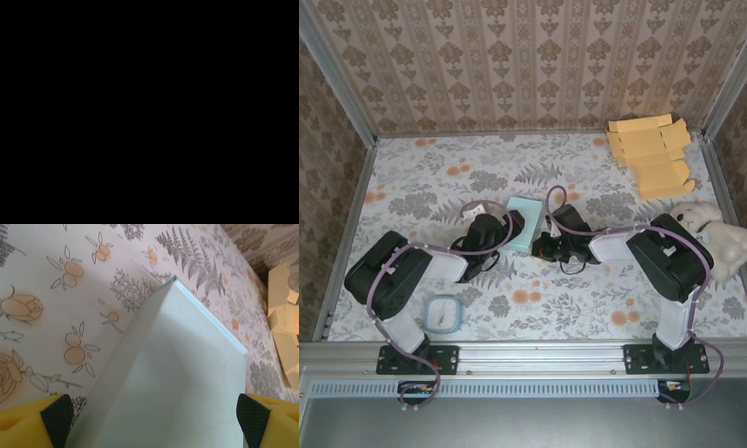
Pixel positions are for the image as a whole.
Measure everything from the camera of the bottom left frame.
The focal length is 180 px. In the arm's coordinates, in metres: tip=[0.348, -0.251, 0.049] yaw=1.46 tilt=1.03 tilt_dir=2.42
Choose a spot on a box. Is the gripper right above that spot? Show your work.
Box: at (187, 373)
Where the gripper would land: (154, 402)
Error right in the image: about 0.020 m
Error up in the image: about 0.016 m
Image right, in the arm's axes = (cos(yaw), sin(yaw)) = (cos(1.46), sin(1.46)) = (0.111, 0.994)
Image up, in the arm's axes = (-sin(yaw), cos(yaw)) = (-0.994, 0.111)
Move = error right * image right + error up * image up = 0.020 * (0.111, 0.994) + 0.016 * (-0.994, 0.111) = (-0.014, 0.022) m
Target = tip + move = (0.348, -0.251) + (-0.014, 0.022) = (0.334, -0.229) m
Length of the move = sqrt((-0.014)^2 + 0.022^2) = 0.026 m
Lined up (within 0.02 m)? 0.026 >= 0.02, so no
